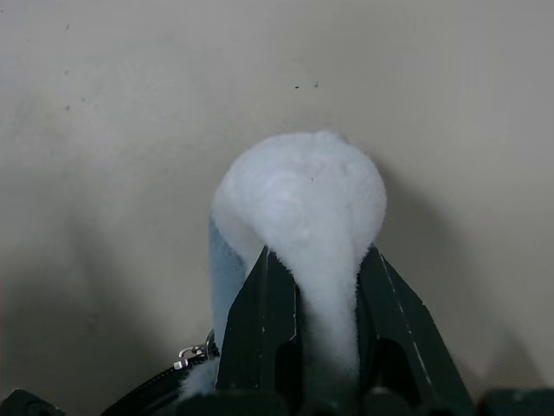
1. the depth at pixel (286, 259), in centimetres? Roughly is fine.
7
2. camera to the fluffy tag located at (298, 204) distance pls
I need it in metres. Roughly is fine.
0.07
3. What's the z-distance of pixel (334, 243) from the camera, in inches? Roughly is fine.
3
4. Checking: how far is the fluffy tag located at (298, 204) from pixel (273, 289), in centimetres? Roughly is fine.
2
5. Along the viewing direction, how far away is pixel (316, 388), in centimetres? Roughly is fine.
7
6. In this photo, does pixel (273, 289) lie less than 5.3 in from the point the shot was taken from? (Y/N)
Y
